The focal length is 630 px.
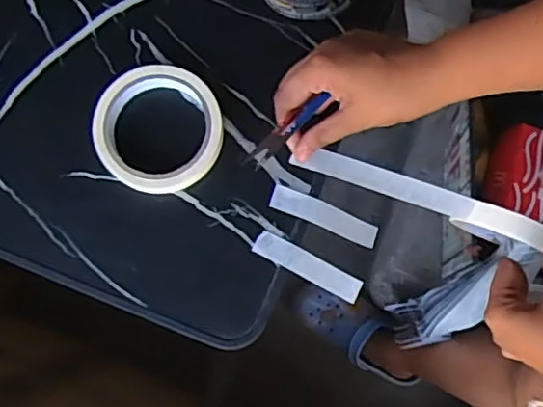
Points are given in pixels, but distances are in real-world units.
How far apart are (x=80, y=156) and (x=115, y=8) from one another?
125mm

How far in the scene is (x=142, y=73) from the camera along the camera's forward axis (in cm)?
48.5

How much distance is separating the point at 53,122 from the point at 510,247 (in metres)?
0.369

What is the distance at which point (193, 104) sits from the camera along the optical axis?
0.497 metres

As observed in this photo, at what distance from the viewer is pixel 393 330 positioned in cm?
104.3

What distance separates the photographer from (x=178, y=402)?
3.391 ft

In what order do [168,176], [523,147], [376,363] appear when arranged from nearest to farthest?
[168,176] < [523,147] < [376,363]

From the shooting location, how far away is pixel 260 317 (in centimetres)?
47.4

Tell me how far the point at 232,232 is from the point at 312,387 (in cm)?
72.1

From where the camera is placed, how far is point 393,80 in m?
0.434

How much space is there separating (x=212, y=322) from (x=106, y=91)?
0.194 m

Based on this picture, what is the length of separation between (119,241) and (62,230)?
0.044 m

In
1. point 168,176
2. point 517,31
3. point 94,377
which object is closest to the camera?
point 517,31

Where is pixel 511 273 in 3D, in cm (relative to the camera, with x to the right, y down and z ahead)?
(17.9, 5.2, 47.1)

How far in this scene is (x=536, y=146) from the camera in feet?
2.756

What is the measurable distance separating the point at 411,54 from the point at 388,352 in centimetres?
72.2

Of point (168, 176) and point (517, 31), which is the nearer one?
point (517, 31)

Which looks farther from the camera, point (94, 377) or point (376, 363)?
point (376, 363)

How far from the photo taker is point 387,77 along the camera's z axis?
0.435 metres

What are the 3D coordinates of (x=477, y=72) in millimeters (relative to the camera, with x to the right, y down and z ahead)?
(133, -84, 407)

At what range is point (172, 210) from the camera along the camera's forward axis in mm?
488

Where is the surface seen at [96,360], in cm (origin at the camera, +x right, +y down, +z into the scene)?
(-27.6, 24.8, 100.0)

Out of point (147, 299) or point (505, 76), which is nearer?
point (505, 76)
